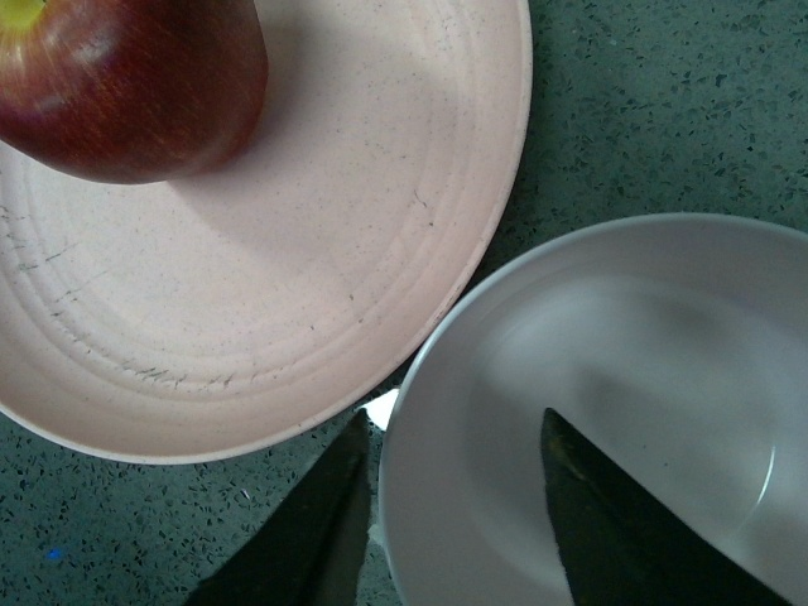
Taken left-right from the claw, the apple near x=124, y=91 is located 7.3 centimeters left.
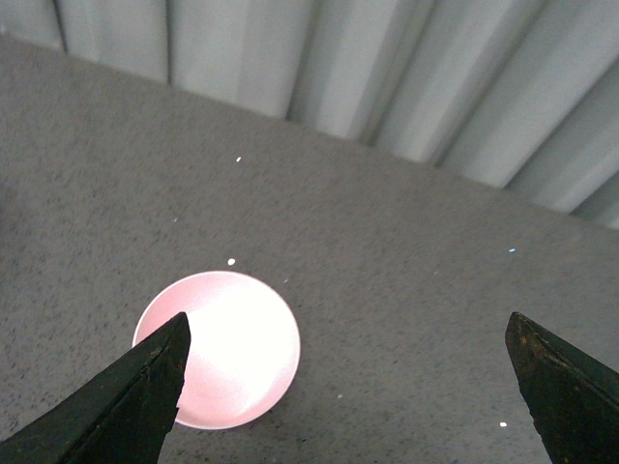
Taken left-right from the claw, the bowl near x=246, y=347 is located 6.4 centimeters left.
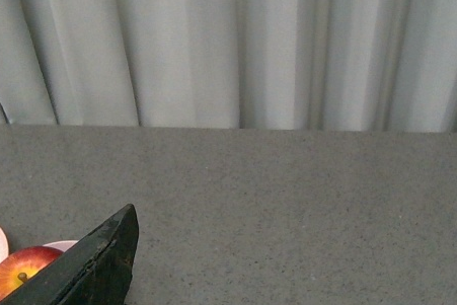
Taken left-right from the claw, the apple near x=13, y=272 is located 21.4 centimeters left.
